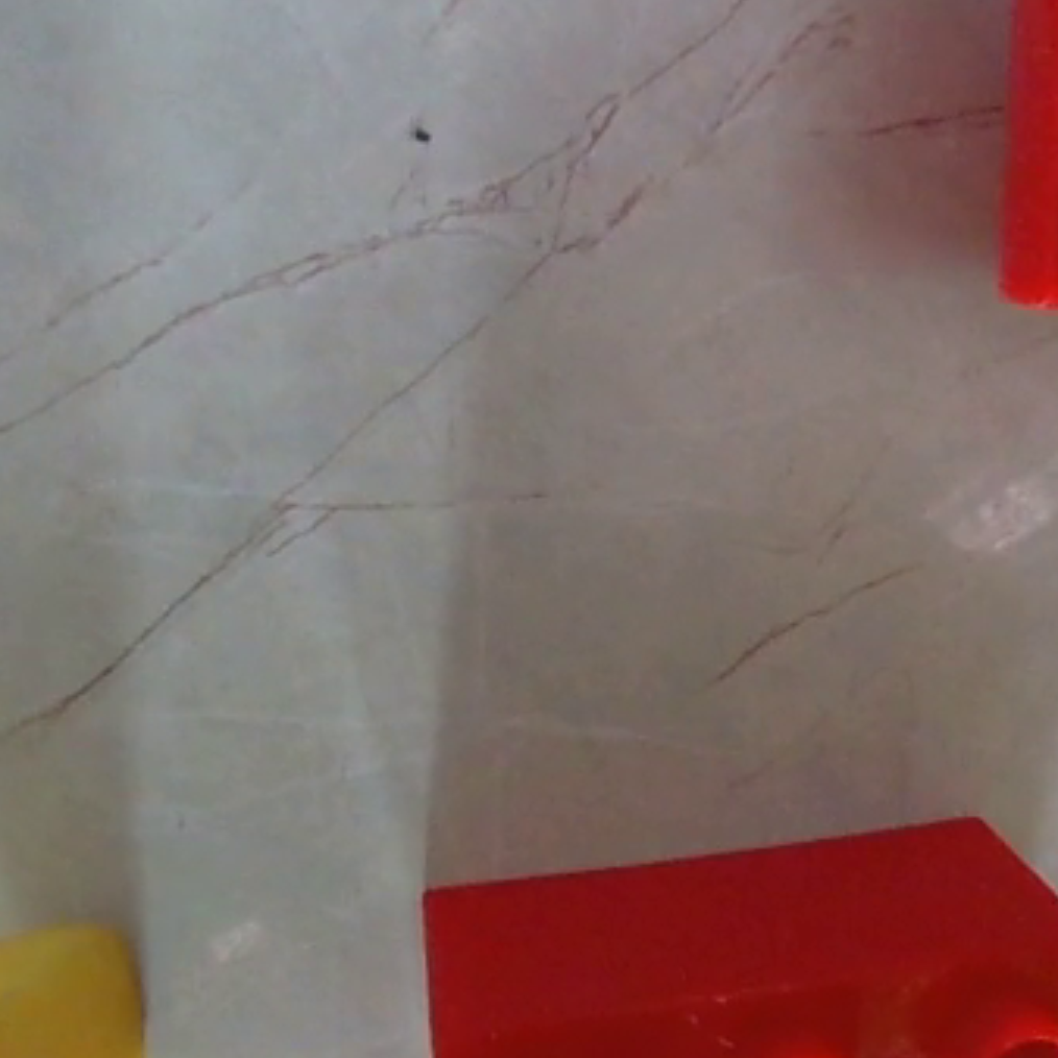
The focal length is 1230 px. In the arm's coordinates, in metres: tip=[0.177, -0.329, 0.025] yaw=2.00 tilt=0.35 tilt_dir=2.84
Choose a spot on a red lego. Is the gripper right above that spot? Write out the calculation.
Red lego: at (802, 1056)
Spot straight below the gripper: (659, 985)
Error right in the image ≈ 0.006 m
Error up in the image ≈ 0.002 m
Image right, in the arm's axes = (cos(yaw), sin(yaw)) = (cos(2.00), sin(2.00)) = (-0.416, 0.909)
Image up, in the arm's axes = (-sin(yaw), cos(yaw)) = (-0.909, -0.416)
Move = error right × image right + error up × image up = 0.006 × (-0.416, 0.909) + 0.002 × (-0.909, -0.416) = (-0.004, 0.005) m
Goal = tip + move = (0.177, -0.329) + (-0.004, 0.005) = (0.173, -0.324) m
Length of the move = √((-0.004)² + 0.005²) = 0.006 m
Lined up (within 0.02 m)? 0.006 < 0.02, so yes
